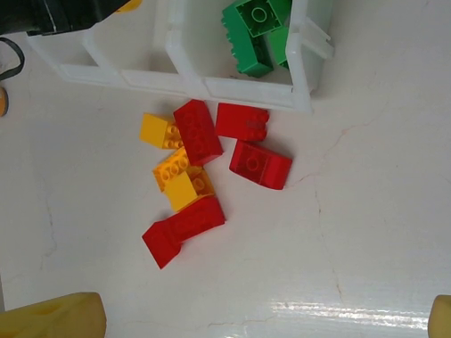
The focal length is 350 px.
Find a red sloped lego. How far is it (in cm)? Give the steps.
Pixel: (193, 119)
Opposite edges: (187, 102), (208, 161)
Size in pixels = sqrt((208 - 187)^2 + (161 - 102)^2) = 63 px
Physical size: about 6.7 cm
Depth = focal length * physical size / size in pixels = 350 * 6.7 / 63 = 37.2 cm
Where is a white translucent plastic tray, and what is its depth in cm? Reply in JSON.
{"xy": [168, 47], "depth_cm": 30.4}
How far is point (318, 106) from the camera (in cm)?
32.2
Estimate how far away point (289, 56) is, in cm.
25.1
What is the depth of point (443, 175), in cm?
27.5
